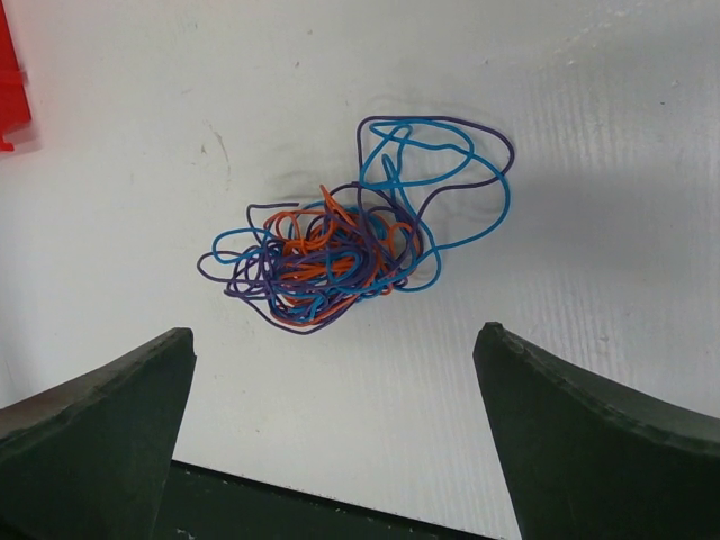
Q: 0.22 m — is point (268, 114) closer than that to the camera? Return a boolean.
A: False
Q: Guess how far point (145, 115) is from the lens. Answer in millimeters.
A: 321 mm.
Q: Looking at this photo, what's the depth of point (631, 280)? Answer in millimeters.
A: 199 mm.
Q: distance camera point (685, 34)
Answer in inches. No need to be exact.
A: 7 in.
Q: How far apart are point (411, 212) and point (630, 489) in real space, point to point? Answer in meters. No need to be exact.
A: 0.18 m.
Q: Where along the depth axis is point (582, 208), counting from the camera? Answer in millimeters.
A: 202 mm.
